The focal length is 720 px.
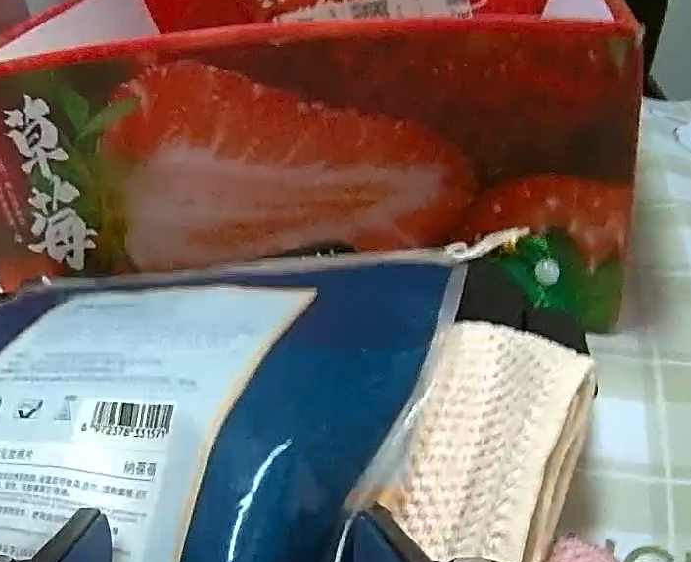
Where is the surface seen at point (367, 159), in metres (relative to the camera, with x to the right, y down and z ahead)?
(0.009, -0.045, 0.271)

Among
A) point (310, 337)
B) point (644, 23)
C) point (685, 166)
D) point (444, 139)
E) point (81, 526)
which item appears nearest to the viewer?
point (81, 526)

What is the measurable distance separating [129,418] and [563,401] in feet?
0.35

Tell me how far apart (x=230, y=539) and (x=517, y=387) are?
0.280 ft

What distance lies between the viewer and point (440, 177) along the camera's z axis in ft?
0.88

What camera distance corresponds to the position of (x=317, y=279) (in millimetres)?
211

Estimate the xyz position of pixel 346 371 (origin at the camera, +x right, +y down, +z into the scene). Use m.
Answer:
(0.000, 0.022, 0.175)

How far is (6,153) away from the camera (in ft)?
1.00

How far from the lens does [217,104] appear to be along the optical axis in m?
0.27

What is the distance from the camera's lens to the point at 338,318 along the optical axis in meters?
0.19

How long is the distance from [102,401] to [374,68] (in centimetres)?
14.8

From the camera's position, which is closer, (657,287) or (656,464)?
(656,464)

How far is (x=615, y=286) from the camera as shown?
27.8 centimetres

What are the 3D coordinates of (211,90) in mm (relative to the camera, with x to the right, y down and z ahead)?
(-49, -73, 267)

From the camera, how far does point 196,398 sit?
0.16 metres

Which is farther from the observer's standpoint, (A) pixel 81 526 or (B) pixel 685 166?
(B) pixel 685 166

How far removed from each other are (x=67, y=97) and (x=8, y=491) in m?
0.18

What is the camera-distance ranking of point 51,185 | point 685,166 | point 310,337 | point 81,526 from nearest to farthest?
point 81,526 < point 310,337 < point 51,185 < point 685,166

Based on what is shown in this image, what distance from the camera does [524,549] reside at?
160 mm

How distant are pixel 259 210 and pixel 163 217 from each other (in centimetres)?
4.5

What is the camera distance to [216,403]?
0.505 ft

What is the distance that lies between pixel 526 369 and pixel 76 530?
0.390ft

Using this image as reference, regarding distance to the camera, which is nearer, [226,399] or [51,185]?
[226,399]
